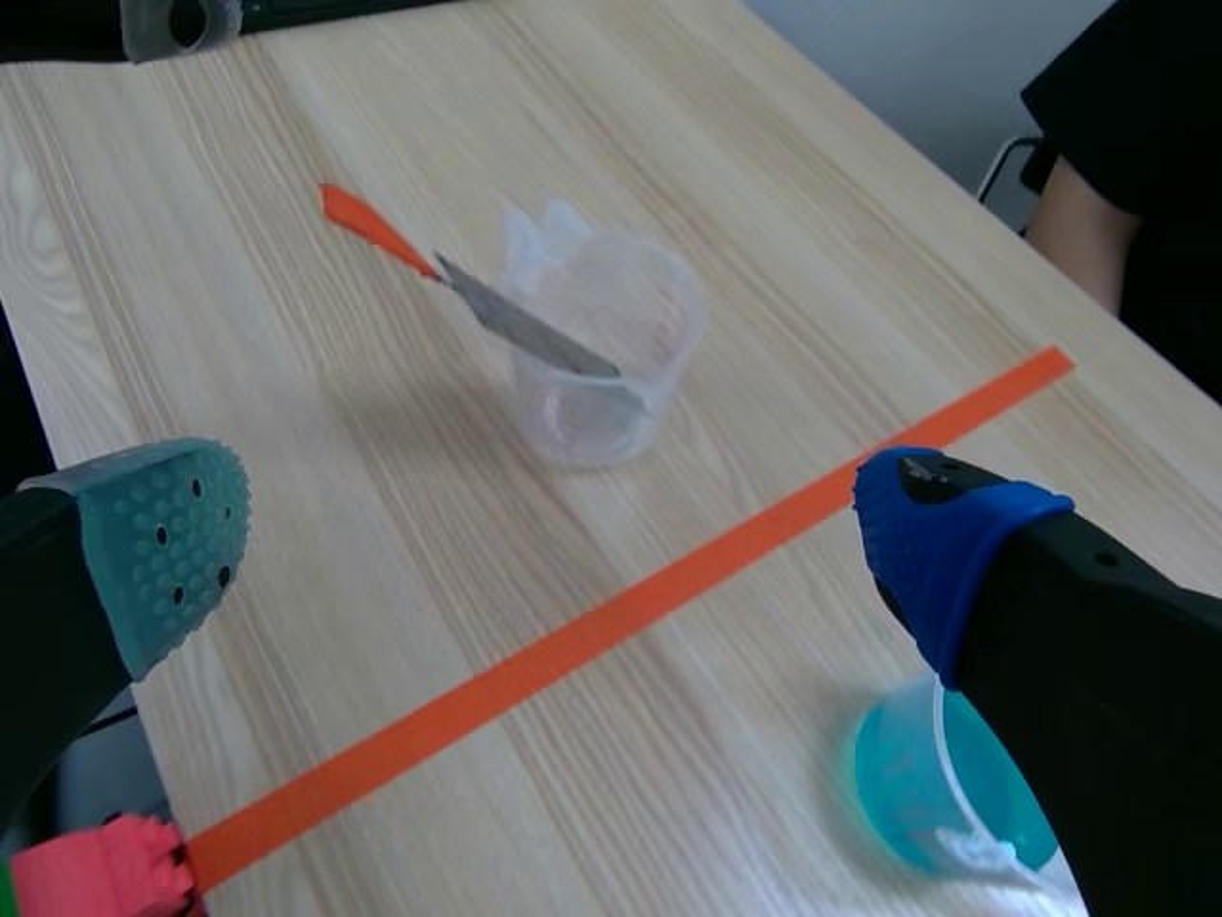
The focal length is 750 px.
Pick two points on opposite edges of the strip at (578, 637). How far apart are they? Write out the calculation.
Actual size ≈ 53.2 cm
Edges: (193, 868), (1058, 350)
Size in the image = sqrt((1058 - 193)^2 + (868 - 350)^2) = 1008 px
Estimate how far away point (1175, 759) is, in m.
0.063
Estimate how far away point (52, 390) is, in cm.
36.8
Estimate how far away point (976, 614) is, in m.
0.091
